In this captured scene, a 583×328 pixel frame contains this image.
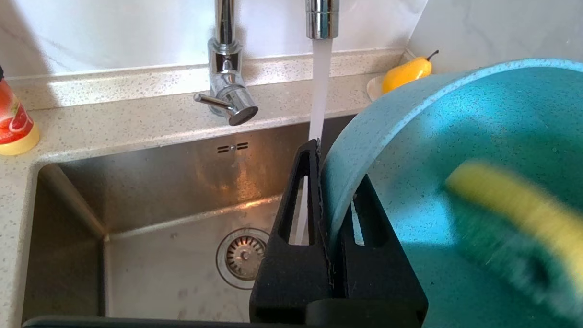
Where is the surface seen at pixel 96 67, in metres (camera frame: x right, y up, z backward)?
(-0.276, 0.136, -0.437)

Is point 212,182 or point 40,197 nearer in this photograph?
point 40,197

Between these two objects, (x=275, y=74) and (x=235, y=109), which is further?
(x=275, y=74)

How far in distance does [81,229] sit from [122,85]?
227 millimetres

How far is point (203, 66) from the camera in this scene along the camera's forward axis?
1.594 feet

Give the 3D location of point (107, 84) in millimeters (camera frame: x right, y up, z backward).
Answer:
(-265, 115, -444)

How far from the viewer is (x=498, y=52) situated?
47.9 centimetres

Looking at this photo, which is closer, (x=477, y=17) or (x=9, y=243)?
(x=9, y=243)

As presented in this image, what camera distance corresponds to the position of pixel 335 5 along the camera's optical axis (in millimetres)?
224

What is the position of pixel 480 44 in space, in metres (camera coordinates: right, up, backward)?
(0.307, 0.195, -0.502)

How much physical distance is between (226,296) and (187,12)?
44.1cm

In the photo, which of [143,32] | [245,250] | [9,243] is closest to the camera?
[9,243]

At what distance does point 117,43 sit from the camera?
0.425 meters

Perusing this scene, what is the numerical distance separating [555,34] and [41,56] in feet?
2.236

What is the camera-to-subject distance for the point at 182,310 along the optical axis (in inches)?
19.52

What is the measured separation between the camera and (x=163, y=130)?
1.457 ft

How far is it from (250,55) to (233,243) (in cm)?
33.3

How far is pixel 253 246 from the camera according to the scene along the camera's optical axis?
57.6 cm

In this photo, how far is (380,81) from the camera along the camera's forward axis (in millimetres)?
591

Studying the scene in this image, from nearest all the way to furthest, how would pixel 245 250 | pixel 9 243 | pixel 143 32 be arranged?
pixel 9 243
pixel 143 32
pixel 245 250

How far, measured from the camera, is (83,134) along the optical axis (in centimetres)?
41.8

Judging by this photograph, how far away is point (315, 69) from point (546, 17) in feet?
1.268

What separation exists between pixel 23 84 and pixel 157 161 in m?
0.194
